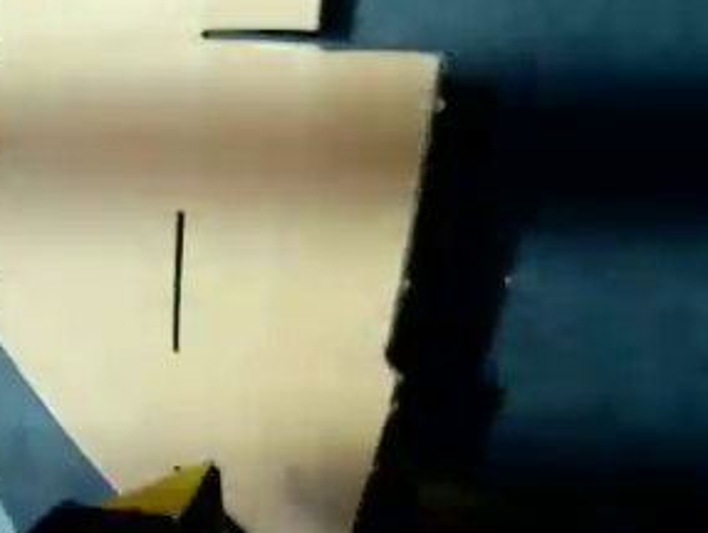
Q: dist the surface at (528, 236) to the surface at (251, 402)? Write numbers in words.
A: Nine centimetres.
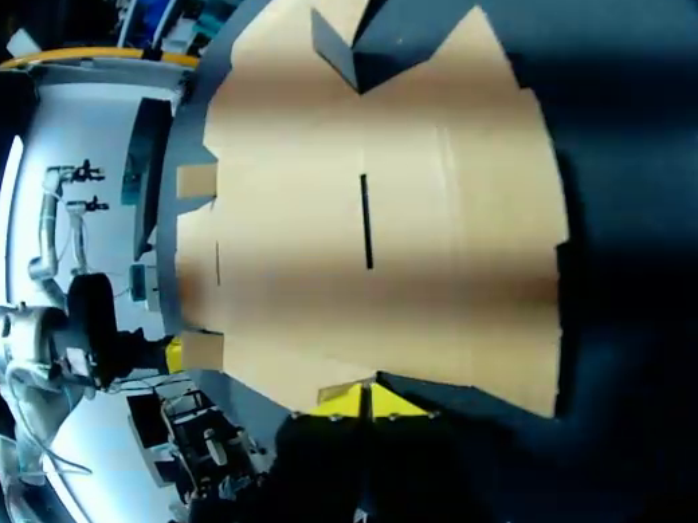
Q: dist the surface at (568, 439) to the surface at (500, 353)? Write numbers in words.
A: Five centimetres.
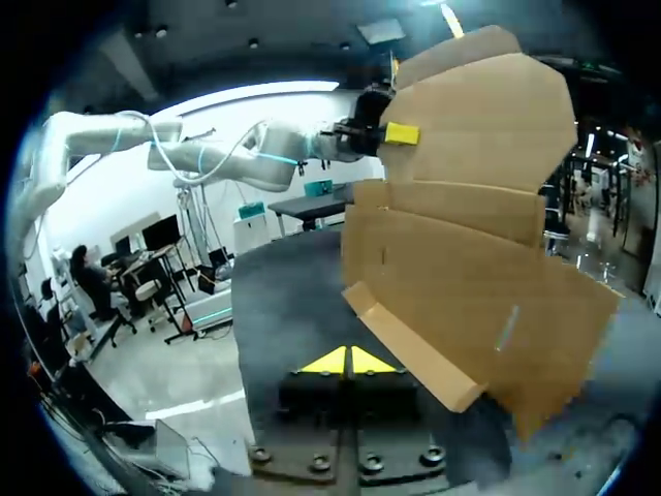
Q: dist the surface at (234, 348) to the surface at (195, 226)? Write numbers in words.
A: One hundred one centimetres.
